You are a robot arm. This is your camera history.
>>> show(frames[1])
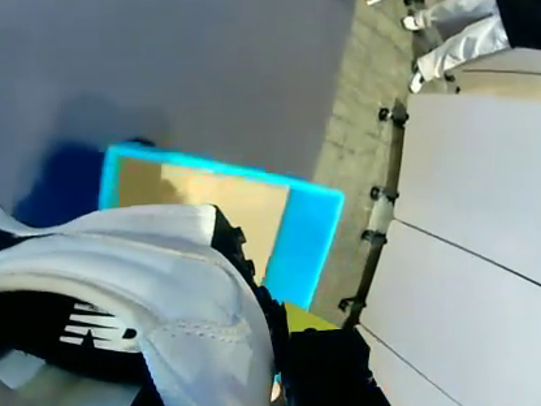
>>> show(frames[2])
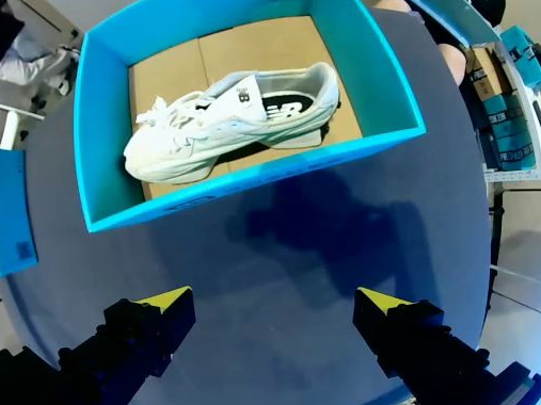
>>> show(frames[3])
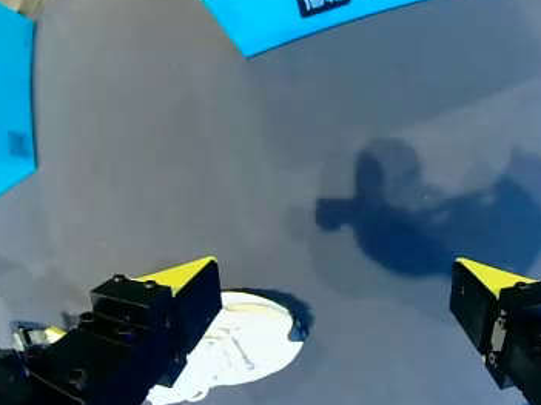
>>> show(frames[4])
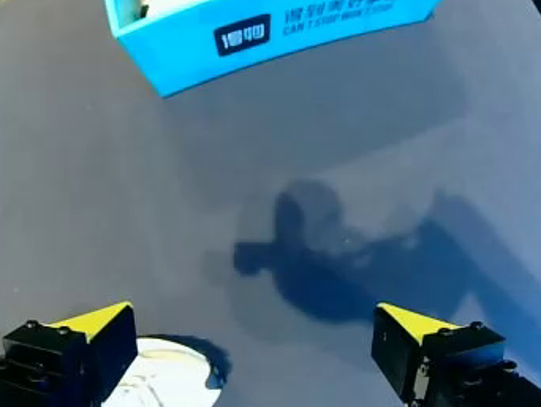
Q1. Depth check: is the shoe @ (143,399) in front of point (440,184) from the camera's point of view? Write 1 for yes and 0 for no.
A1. 1

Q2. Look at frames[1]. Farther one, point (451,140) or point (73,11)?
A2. Point (451,140)

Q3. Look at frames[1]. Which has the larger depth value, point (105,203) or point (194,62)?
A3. Point (194,62)

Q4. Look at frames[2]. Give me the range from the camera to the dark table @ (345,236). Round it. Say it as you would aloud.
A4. Thirty-three centimetres

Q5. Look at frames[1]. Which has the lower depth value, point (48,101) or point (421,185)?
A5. Point (48,101)

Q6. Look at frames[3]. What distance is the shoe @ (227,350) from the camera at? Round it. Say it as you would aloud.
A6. Thirty-one centimetres

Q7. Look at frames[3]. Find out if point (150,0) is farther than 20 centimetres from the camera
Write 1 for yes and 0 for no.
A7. 1

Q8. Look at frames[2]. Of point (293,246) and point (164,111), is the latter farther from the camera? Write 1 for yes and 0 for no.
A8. 0

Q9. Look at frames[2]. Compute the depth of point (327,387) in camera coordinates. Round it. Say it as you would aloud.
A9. Thirty-three centimetres

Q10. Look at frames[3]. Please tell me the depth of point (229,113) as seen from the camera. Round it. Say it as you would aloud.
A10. Thirty-seven centimetres

